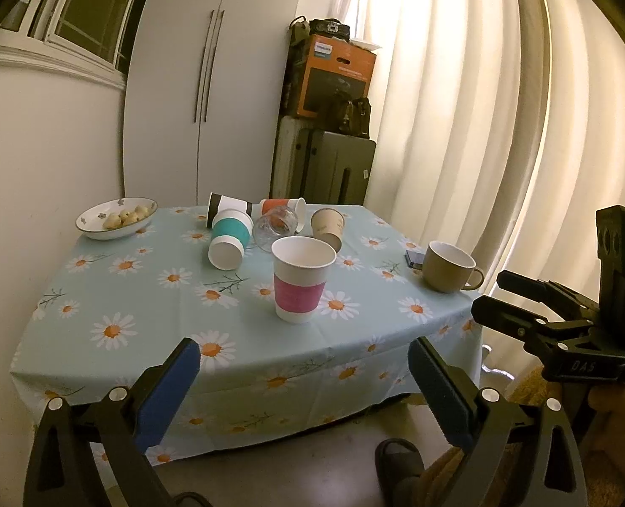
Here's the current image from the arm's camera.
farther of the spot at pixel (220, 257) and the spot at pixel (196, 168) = The spot at pixel (196, 168)
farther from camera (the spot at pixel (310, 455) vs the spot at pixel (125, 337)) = The spot at pixel (310, 455)
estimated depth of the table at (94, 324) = 23.6 cm
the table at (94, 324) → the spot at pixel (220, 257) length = 21.6 cm
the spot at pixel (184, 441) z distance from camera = 27.6 cm
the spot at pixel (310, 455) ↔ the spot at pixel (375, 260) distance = 48.1 cm
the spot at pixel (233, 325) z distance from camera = 29.8 cm
